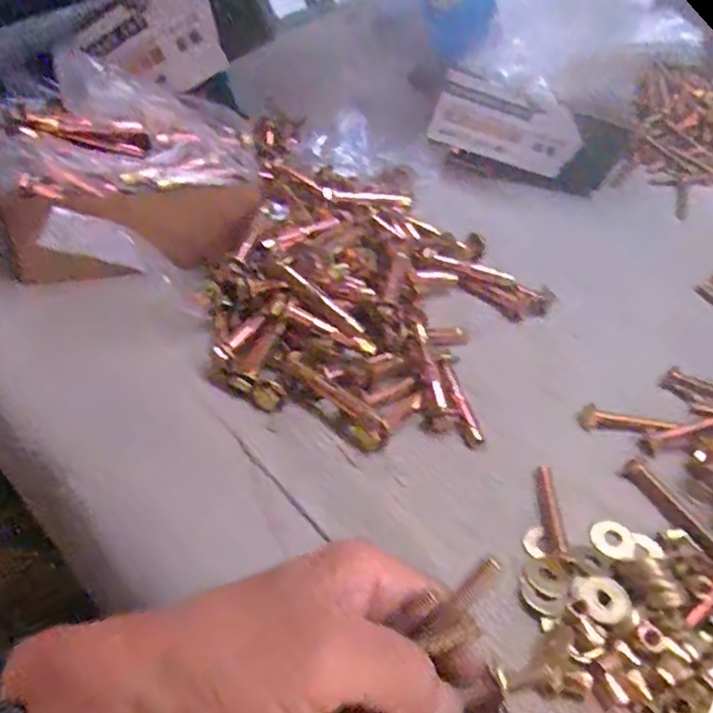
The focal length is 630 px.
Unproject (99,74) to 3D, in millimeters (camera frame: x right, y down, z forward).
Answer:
(-144, -158, 356)

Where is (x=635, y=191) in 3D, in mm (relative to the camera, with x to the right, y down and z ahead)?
(251, -148, 571)

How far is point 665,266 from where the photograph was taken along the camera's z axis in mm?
546

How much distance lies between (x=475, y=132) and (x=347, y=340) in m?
0.269

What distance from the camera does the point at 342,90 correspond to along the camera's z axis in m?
0.554

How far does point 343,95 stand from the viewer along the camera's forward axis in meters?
0.556

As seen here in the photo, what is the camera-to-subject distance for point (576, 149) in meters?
0.534

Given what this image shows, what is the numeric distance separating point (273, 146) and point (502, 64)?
19.0cm

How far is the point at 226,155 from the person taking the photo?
1.295ft

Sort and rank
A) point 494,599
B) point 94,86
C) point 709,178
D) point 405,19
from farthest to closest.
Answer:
point 709,178
point 405,19
point 94,86
point 494,599

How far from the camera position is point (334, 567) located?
0.707 ft

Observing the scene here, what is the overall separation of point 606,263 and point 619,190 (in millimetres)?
72

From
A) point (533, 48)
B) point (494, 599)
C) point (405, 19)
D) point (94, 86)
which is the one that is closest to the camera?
point (494, 599)

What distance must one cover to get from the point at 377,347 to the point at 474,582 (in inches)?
6.86

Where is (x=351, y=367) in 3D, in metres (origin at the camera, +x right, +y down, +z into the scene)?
(-0.003, 0.006, 0.358)

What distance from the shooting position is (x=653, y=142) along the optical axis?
24.07 inches

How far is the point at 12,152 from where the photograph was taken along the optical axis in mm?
339

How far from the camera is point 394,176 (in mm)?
515

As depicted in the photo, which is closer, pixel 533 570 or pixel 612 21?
pixel 533 570

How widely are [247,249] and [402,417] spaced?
0.141m

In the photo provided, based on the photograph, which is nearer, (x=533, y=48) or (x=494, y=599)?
(x=494, y=599)

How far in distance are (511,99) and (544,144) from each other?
0.180 feet

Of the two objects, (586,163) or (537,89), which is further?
(586,163)
